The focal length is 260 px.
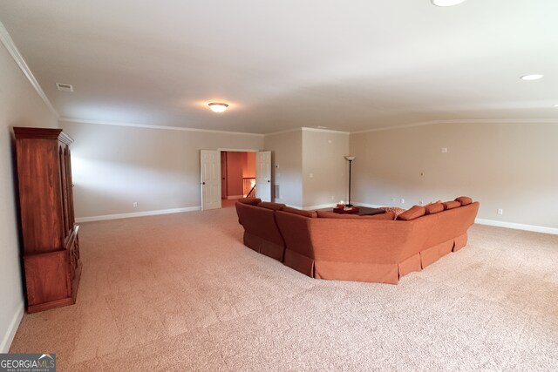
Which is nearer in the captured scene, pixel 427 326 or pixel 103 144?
pixel 427 326

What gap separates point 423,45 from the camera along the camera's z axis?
94.9 inches

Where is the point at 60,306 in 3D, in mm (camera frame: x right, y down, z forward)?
(-2188, 1205, 2627)

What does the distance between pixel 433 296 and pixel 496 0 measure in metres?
2.66

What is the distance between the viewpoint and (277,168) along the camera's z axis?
8.81m

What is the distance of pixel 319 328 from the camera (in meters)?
2.28

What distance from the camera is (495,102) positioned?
4.35 m

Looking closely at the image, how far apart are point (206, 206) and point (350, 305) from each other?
6326 mm

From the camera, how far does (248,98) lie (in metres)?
4.39

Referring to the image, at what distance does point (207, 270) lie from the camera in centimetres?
354

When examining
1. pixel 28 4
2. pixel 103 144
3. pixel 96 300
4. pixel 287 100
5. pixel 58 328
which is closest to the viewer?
pixel 28 4

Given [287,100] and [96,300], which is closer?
[96,300]

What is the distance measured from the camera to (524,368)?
6.02 feet

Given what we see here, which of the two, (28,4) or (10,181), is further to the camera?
(10,181)

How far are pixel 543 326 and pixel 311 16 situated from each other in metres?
3.29

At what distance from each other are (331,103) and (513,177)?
4458 millimetres

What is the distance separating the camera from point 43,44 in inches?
96.7

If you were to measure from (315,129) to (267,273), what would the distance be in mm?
5560

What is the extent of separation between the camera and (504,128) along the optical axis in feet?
18.9

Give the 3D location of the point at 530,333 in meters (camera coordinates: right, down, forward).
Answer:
(2.13, 1.25, 2.22)

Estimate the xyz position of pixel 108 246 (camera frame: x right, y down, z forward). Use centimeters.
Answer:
(-296, 106, 455)

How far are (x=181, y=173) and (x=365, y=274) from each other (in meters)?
6.25

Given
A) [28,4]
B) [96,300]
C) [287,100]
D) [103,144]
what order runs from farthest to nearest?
[103,144], [287,100], [96,300], [28,4]
